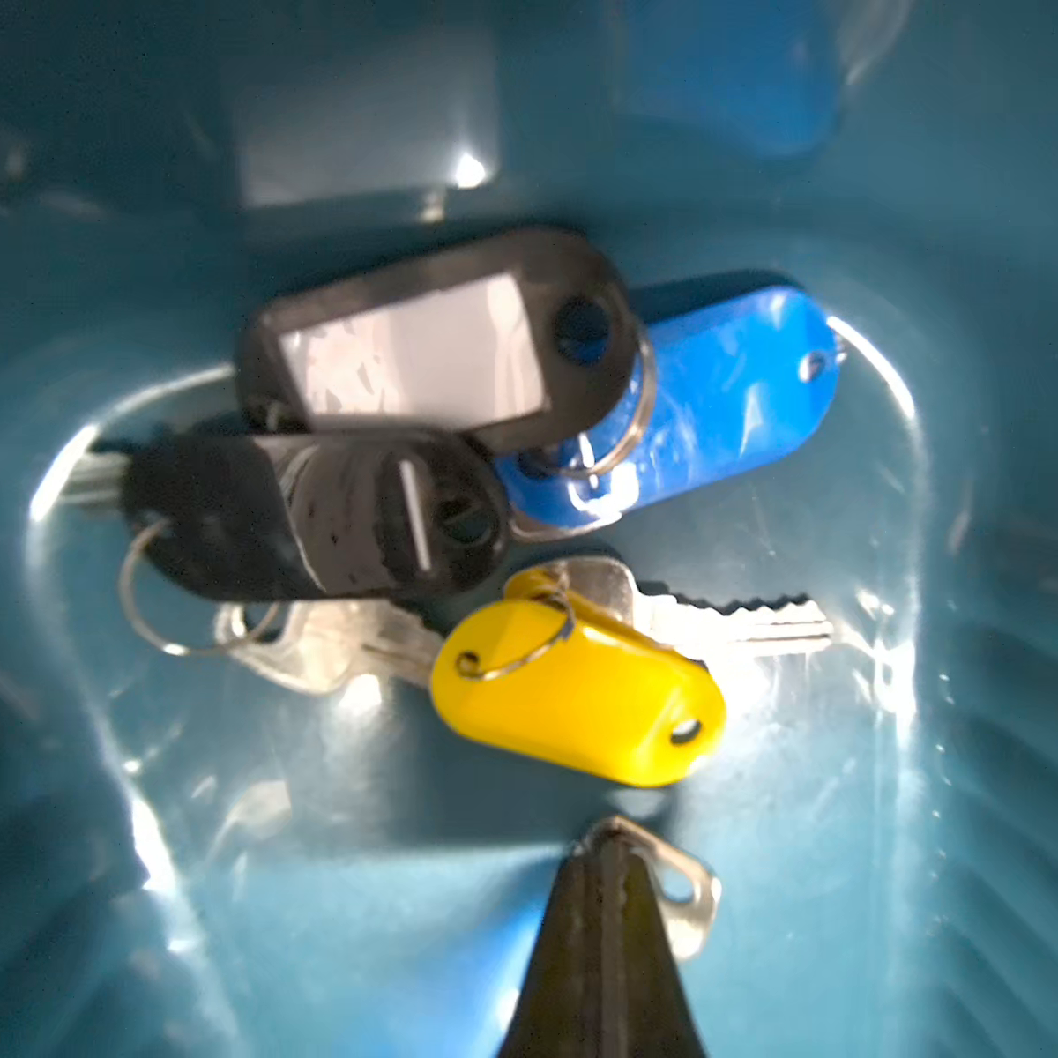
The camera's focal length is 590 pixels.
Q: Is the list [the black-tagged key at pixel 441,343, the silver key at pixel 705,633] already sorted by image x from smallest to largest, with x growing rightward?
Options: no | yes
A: yes
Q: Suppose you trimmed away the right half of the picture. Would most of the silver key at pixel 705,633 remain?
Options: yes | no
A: no
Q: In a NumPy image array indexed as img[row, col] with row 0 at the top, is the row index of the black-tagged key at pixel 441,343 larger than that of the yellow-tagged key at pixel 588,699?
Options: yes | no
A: no
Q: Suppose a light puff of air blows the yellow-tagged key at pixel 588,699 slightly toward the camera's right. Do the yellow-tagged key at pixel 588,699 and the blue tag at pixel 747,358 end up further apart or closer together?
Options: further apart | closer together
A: closer together
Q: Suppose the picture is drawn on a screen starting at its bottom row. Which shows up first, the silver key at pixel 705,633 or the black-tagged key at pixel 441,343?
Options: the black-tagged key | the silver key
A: the silver key
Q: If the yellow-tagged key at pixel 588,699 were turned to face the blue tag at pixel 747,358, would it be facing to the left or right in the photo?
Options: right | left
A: right
